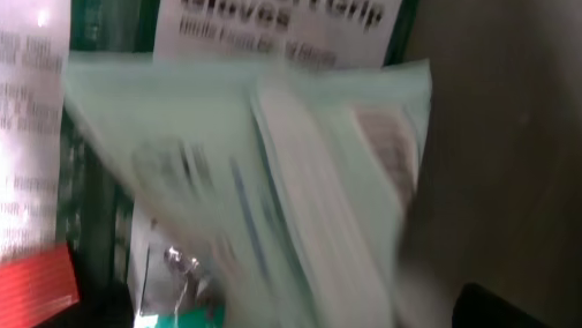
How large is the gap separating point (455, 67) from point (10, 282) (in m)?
0.135

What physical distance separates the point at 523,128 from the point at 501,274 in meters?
0.048

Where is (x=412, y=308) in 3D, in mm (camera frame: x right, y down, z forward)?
(40, 48, 122)

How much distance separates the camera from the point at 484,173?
11.6 centimetres

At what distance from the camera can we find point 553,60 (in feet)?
0.365

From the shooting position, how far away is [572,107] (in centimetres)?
11.3

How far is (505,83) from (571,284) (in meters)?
0.066

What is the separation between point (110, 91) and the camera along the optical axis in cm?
8.6

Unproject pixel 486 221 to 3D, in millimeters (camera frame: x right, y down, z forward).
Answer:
(63, 18, 119)

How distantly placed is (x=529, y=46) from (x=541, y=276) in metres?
0.074

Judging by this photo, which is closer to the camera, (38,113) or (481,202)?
(38,113)

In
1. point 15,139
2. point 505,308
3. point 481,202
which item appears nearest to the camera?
point 505,308

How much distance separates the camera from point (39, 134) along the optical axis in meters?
0.096

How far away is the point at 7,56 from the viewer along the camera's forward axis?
0.310ft

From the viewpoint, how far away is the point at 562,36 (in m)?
0.110

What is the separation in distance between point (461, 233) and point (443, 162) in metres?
0.025

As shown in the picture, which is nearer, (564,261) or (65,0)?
(65,0)

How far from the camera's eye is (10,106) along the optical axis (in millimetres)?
96

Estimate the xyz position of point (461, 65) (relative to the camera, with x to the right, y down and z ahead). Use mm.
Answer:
(50, -29, 110)

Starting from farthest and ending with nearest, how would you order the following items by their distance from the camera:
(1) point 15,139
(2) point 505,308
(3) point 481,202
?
(3) point 481,202 → (1) point 15,139 → (2) point 505,308

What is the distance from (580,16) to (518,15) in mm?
18

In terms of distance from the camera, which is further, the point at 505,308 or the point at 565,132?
the point at 565,132

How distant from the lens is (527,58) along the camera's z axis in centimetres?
11.1
